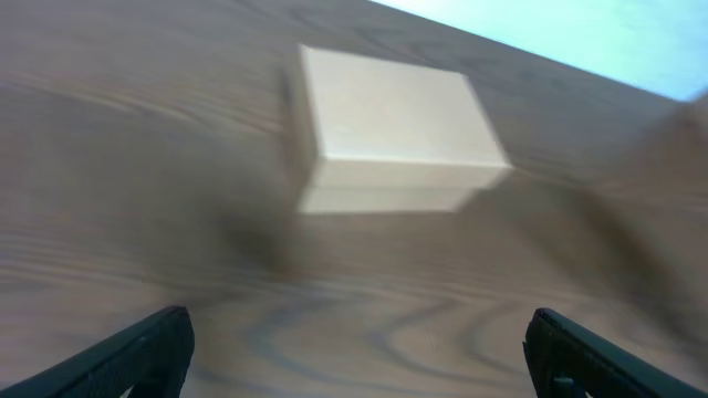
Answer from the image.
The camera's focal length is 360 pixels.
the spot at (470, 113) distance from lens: 38.0 centimeters
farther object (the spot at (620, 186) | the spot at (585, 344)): the spot at (620, 186)
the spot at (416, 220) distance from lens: 41.5 centimeters
